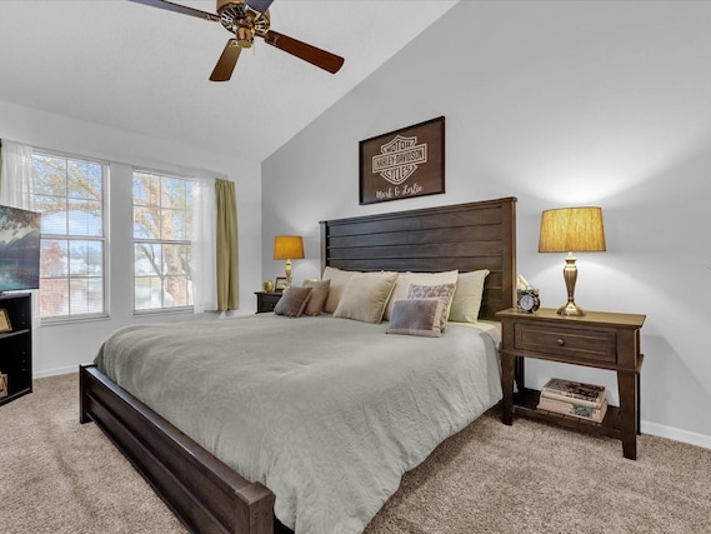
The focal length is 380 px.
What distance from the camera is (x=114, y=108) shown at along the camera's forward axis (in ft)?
12.0

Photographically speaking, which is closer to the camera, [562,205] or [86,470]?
[86,470]

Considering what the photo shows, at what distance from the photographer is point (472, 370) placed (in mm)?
2193

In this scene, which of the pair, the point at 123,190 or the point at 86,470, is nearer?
the point at 86,470

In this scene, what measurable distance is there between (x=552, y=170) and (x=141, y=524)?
10.2 ft

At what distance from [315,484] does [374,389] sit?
438mm

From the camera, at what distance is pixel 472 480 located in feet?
6.02

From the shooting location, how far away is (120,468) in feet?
6.43

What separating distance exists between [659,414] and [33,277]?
4.70 metres

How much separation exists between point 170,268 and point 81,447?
2624 millimetres

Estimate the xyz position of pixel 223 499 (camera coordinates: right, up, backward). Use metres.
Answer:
(-0.44, -0.77, -1.26)

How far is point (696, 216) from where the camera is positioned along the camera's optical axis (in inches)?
87.9

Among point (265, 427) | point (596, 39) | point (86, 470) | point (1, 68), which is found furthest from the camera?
point (1, 68)

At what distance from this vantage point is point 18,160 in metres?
3.39

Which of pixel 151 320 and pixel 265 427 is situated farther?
pixel 151 320

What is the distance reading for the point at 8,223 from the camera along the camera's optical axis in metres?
2.94

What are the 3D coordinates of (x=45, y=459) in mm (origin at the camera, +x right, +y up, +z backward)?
(-1666, -1035, -2050)

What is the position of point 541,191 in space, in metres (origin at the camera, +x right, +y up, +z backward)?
(1.36, 0.55, -2.80)

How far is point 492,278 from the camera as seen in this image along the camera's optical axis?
9.78 ft

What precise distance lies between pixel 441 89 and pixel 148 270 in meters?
3.63

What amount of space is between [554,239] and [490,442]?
4.16 ft

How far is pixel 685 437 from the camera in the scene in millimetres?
2275

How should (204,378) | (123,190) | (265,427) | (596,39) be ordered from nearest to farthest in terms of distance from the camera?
(265,427) → (204,378) → (596,39) → (123,190)
